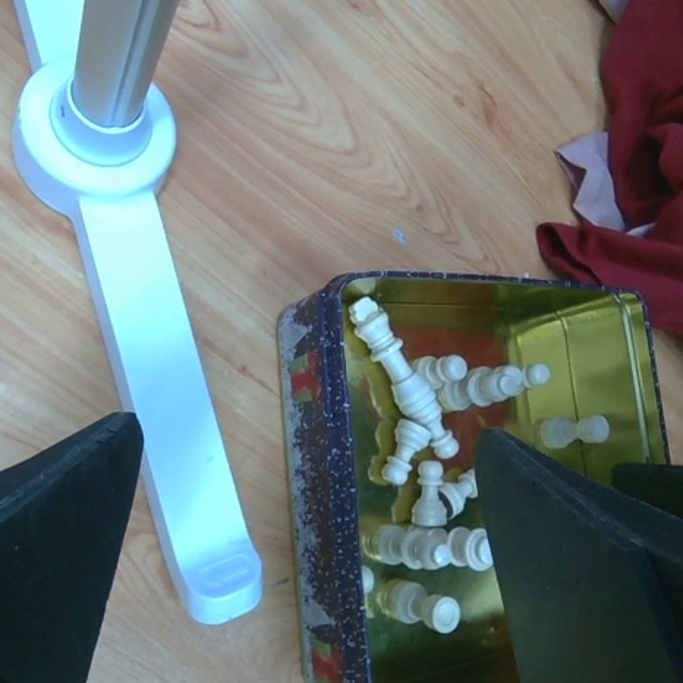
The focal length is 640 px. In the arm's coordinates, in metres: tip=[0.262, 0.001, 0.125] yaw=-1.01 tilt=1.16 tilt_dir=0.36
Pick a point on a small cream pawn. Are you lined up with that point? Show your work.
Small cream pawn: pixel (412, 433)
Spot straight below the gripper: (195, 461)
Error right in the picture ~ 0.096 m
Error up in the picture ~ 0.018 m
Picture right, in the arm's axes = (cos(yaw), sin(yaw)) = (cos(-1.01), sin(-1.01)) = (0.532, -0.847)
Picture up, in the arm's axes = (-sin(yaw), cos(yaw)) = (0.847, 0.532)
Move = error right * picture right + error up * picture up = 0.096 * (0.532, -0.847) + 0.018 * (0.847, 0.532) = (0.066, -0.072) m
New position = tip + move = (0.262, 0.001) + (0.066, -0.072) = (0.328, -0.071) m
Length of the move = sqrt(0.066**2 + (-0.072)**2) = 0.098 m
Lined up (within 0.02 m)? 0.098 >= 0.02, so no
